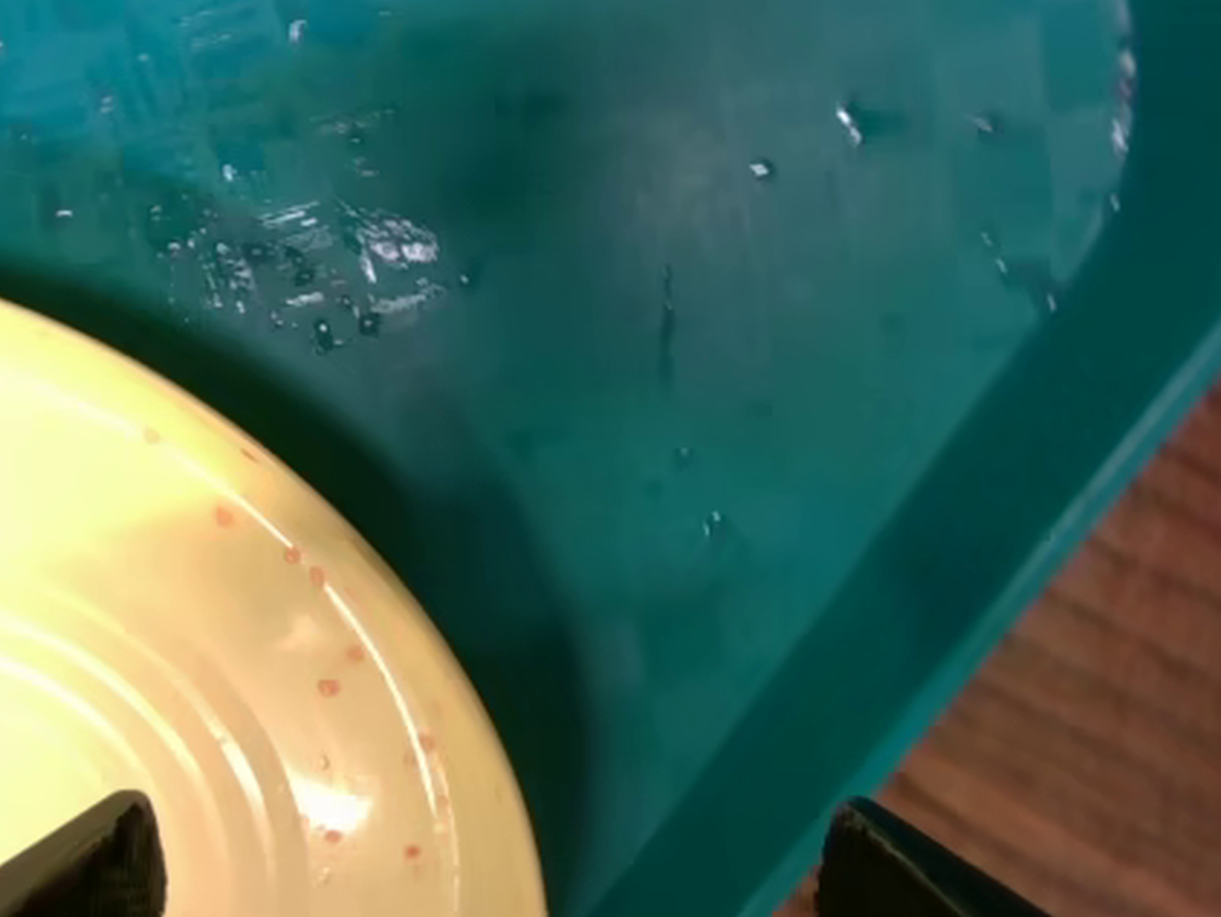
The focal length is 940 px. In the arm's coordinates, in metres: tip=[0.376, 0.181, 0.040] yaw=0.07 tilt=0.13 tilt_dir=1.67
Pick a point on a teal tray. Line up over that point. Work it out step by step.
Teal tray: pixel (721, 290)
Going straight down, the gripper lands at: (488, 657)
Offset right in the picture ≈ 0.029 m
Offset up in the picture ≈ 0.052 m
Picture right, in the arm's axes = (cos(yaw), sin(yaw)) = (cos(0.07), sin(0.07)) = (0.998, 0.070)
Picture up, in the arm's axes = (-sin(yaw), cos(yaw)) = (-0.070, 0.998)
Move = offset right × picture right + offset up × picture up = 0.029 × (0.998, 0.070) + 0.052 × (-0.070, 0.998) = (0.025, 0.054) m
Target = tip + move = (0.376, 0.181) + (0.025, 0.054) = (0.401, 0.235) m
Distance to move = √(0.025² + 0.054²) = 0.060 m
Lined up before the move (within 0.02 m)? 0.060 ≥ 0.02, so no
